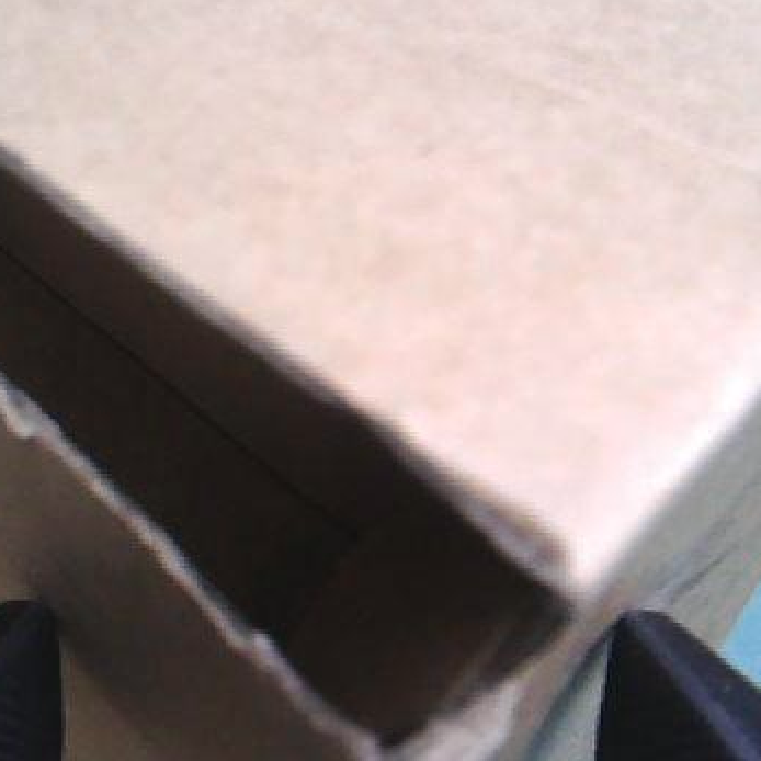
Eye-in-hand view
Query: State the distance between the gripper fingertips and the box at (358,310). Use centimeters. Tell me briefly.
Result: Distance from the claw tips to the box at (358,310) is estimated at 4.8 cm.
